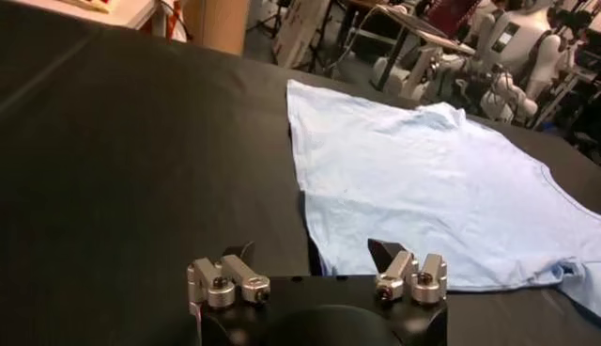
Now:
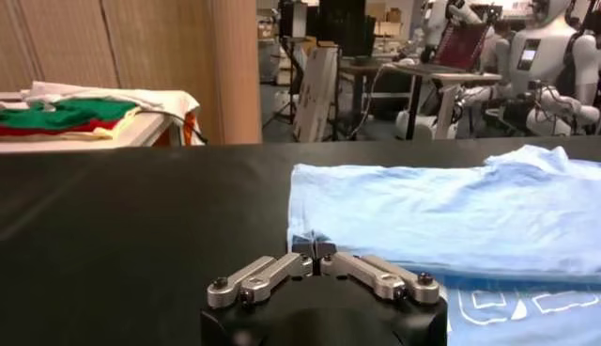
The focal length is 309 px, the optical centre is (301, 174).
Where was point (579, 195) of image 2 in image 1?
[467, 160]
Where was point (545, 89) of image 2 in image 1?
[503, 75]
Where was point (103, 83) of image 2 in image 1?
out of view
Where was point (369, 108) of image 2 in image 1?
[353, 44]
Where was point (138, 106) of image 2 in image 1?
out of view
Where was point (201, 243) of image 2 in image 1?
[198, 126]
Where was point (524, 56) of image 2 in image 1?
[501, 38]
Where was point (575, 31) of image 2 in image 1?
[549, 28]
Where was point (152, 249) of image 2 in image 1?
[161, 122]
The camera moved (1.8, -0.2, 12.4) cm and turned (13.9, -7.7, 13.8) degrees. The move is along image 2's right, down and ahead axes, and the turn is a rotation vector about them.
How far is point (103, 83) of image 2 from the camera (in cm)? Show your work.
Same point in image 1: out of view, so can't triangulate
Depth by eye: about 149.6 cm
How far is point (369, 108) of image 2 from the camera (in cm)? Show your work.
Same point in image 1: (353, 44)
Lens distortion: small
Corrected for the turn = (353, 44) rotated by (-13.9, 7.7, -13.8) degrees = (369, 110)
Disparity in y = 110 - 108 = 2 px, too small to triangulate
Depth by eye: about 393.3 cm
